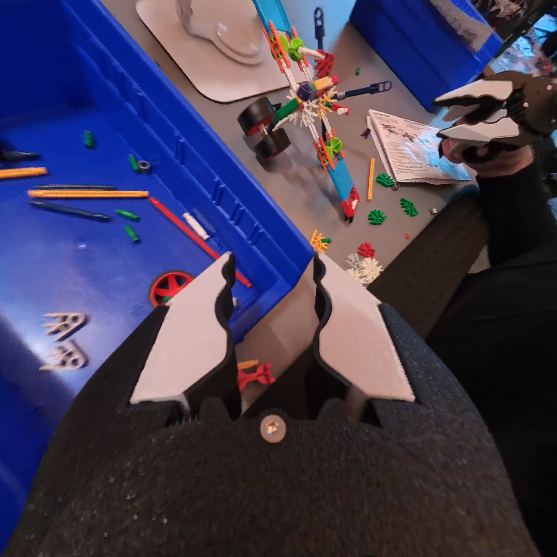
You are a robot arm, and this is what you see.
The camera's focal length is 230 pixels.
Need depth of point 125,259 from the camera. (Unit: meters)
I'd say 0.211 m.
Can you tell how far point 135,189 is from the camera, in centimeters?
23.2 cm, roughly.
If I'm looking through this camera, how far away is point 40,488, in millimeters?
Around 46 mm.
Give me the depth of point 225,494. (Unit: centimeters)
4.2 cm from the camera.
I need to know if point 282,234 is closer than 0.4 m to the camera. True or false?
True
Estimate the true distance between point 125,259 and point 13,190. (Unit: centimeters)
Roughly 10.1 cm.
